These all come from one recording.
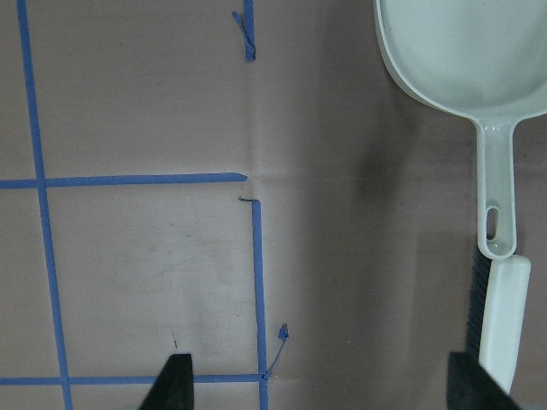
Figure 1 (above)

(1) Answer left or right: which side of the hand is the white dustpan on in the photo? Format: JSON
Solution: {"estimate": "right"}
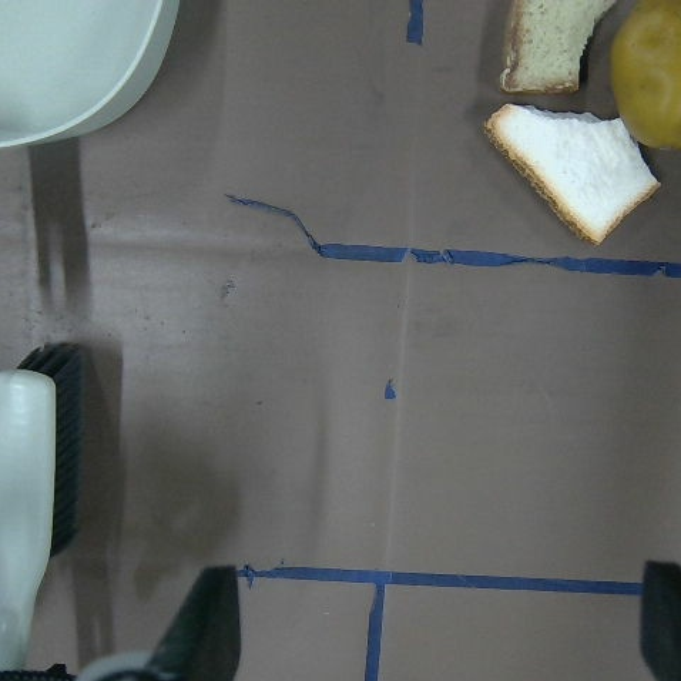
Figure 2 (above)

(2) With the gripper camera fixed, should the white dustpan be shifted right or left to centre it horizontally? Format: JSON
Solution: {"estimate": "right"}
